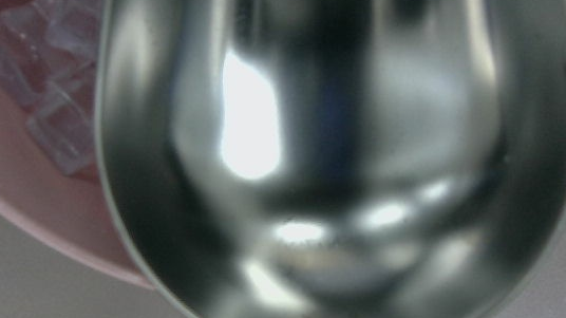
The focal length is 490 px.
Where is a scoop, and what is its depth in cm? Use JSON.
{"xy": [342, 143], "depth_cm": 11.6}
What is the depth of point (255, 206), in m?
0.115
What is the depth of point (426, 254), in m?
0.111
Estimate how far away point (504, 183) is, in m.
0.112
